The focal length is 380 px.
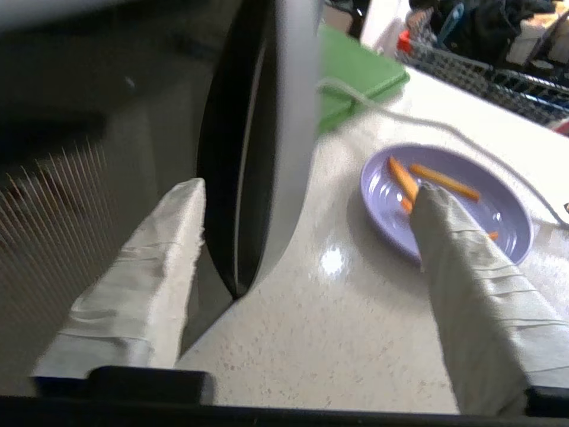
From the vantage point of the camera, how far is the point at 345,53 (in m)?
0.667

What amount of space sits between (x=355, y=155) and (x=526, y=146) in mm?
293

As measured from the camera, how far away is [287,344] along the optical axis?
330 millimetres

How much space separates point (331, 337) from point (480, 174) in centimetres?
31.1

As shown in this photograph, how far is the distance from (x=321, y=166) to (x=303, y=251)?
0.458 feet

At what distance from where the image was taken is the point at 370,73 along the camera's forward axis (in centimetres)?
63.6

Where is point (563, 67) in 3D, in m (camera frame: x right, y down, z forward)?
(0.705, -0.369, 0.983)

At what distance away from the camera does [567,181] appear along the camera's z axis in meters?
0.557

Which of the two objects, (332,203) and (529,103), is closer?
(332,203)

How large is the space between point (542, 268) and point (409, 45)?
0.914 meters

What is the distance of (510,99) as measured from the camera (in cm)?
106.5

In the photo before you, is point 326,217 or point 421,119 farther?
point 421,119

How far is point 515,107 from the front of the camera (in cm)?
106.8

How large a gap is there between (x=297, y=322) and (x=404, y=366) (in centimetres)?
9.9

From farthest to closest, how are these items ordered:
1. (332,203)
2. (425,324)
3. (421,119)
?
1. (421,119)
2. (332,203)
3. (425,324)

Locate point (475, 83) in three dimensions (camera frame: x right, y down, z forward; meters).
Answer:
(0.538, -0.367, 1.097)

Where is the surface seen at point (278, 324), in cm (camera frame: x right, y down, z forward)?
(-0.6, 9.8, 34.2)

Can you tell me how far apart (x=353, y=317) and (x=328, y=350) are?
0.138 feet

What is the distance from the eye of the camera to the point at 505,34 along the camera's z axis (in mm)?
1003

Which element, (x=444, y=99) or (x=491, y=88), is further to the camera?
(x=491, y=88)

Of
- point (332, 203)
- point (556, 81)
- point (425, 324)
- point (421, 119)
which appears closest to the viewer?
point (425, 324)

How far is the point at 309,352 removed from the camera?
0.329 metres

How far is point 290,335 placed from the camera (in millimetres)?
336
